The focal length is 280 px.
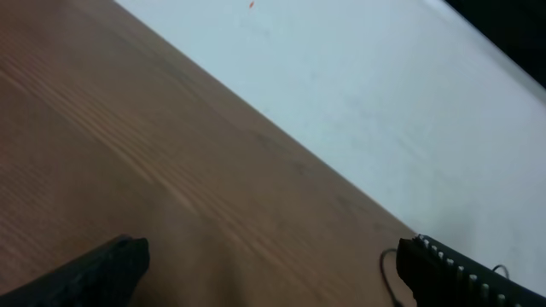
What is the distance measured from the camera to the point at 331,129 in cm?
60.1

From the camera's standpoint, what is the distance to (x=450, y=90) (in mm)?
523

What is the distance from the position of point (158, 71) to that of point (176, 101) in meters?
0.083

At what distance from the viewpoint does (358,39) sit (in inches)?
20.49

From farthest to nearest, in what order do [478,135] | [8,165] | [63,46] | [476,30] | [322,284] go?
[478,135]
[476,30]
[63,46]
[322,284]
[8,165]

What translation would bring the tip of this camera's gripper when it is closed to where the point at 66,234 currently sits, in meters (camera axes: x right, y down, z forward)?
(-0.161, 0.030, 0.118)

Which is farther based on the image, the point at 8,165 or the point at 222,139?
the point at 222,139

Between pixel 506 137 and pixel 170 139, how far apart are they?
2.022 ft

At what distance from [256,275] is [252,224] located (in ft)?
0.220

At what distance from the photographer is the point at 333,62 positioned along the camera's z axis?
1.789 feet

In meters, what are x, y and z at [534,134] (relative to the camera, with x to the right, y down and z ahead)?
(0.497, -0.037, 0.526)

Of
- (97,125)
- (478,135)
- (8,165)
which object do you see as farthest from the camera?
(478,135)

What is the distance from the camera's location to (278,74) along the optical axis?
57.6 cm

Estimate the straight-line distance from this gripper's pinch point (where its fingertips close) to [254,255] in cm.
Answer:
23.5

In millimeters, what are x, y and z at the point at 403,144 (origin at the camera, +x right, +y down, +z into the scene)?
(271, -20, 583)

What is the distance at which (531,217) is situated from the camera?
0.592 metres

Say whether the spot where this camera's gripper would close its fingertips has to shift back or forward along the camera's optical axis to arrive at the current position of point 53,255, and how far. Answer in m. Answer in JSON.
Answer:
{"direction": "forward", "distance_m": 0.104}

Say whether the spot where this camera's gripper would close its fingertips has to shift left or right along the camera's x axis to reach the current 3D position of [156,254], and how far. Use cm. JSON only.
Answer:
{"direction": "left", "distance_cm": 10.5}

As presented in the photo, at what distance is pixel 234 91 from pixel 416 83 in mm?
372

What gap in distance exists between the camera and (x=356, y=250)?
0.452 m

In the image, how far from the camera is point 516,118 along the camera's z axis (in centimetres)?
52.0

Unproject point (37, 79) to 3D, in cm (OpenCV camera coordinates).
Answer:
(-26.6, -8.3, 30.6)

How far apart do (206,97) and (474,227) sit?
653 mm

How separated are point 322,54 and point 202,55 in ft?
0.833

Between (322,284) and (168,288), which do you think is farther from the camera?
(322,284)

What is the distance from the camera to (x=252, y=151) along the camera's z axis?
1.567 feet

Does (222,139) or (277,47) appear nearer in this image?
(222,139)
